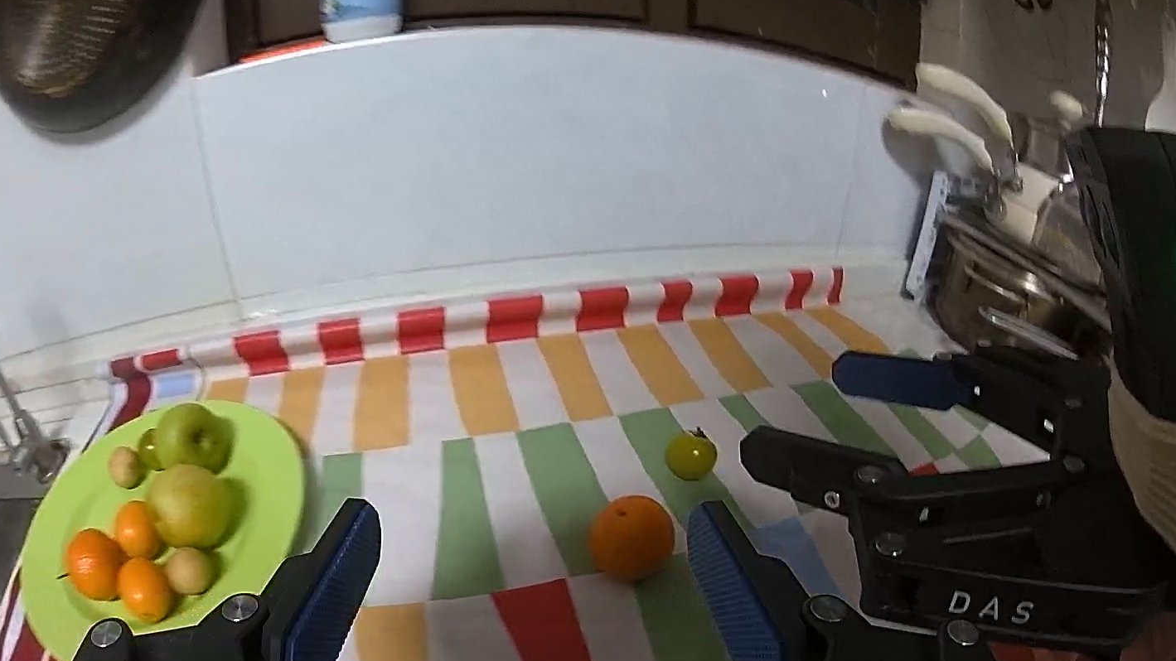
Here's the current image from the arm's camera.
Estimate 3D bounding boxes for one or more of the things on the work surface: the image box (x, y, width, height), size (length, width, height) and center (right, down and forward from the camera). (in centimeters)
1. orange fruit: [588, 495, 87, 87]; [3.6, 3.3, 3.3]; [2.2, 10.3, 22.8] cm

